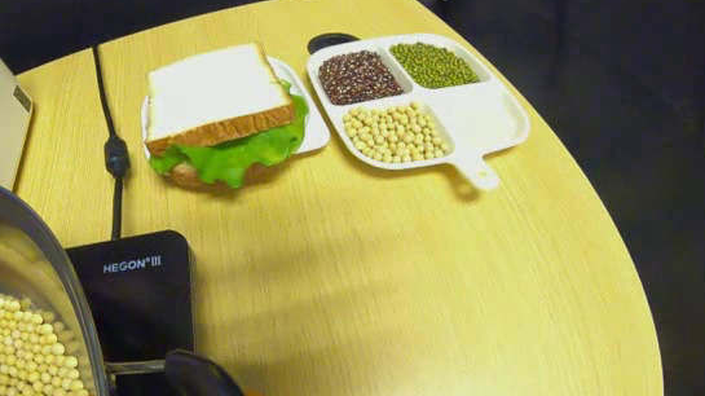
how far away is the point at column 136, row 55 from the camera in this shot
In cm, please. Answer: 40.2
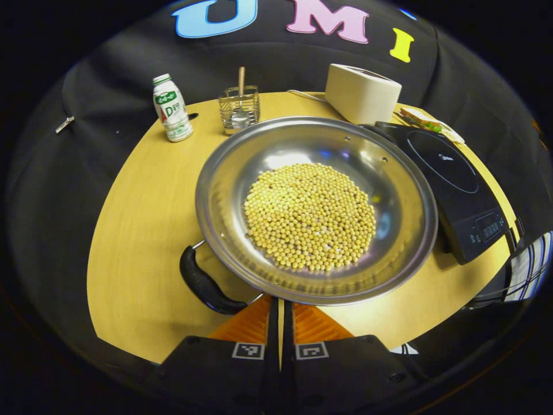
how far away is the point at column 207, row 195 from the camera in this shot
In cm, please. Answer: 15.5
